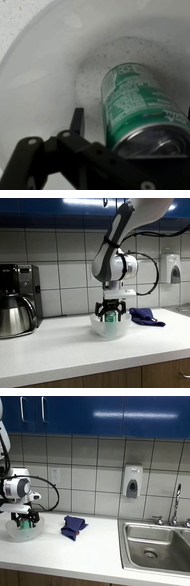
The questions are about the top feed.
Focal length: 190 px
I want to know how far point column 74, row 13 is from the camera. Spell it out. One hundred seventy-two millimetres.
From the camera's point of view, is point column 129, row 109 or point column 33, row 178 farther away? Point column 129, row 109.
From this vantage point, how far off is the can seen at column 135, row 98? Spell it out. One hundred thirty millimetres.
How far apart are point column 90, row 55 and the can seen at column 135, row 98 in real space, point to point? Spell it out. Seventy-nine millimetres.
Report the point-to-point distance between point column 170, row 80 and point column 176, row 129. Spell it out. One hundred three millimetres.
